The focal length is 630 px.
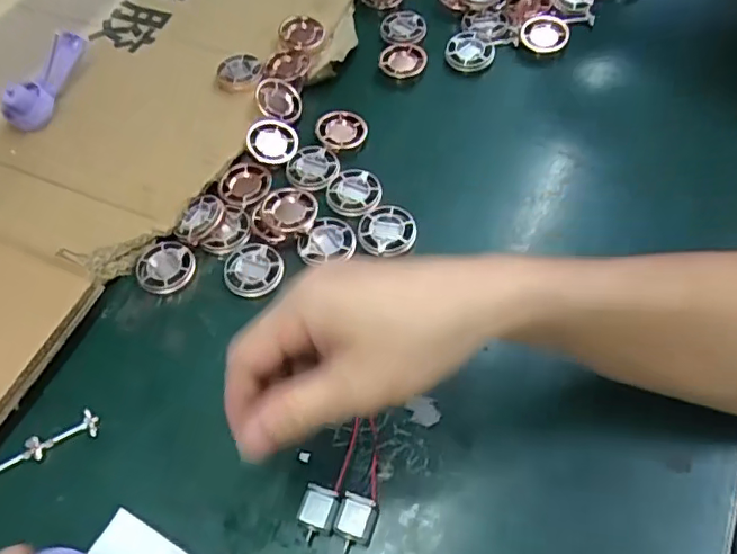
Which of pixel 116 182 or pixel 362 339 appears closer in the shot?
pixel 362 339

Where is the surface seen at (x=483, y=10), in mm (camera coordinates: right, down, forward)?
(100, -233, 547)

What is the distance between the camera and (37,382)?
38.4 centimetres

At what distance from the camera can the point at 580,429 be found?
1.213 ft

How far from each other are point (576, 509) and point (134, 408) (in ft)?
0.852

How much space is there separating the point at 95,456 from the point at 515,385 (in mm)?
253

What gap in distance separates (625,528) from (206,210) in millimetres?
322

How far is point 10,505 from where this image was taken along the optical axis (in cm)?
35.2

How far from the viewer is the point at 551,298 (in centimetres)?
27.6

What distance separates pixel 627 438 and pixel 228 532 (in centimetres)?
23.0

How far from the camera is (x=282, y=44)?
0.523 meters

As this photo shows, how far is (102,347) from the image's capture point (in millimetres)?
404

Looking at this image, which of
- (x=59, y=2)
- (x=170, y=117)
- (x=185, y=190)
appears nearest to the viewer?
(x=185, y=190)

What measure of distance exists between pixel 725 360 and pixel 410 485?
17.1cm

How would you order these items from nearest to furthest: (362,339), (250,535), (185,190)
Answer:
(362,339) → (250,535) → (185,190)

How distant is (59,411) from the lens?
37.8cm

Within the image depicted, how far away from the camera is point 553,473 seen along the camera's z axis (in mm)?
351

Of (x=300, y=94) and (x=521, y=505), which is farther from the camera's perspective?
(x=300, y=94)

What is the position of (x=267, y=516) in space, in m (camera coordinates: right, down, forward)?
(-0.056, 0.131, 0.344)

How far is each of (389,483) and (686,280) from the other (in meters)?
0.185

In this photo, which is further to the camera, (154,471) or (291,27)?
(291,27)

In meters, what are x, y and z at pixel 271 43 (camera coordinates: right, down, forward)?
(-0.085, -0.204, 0.542)

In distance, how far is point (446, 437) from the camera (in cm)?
36.3
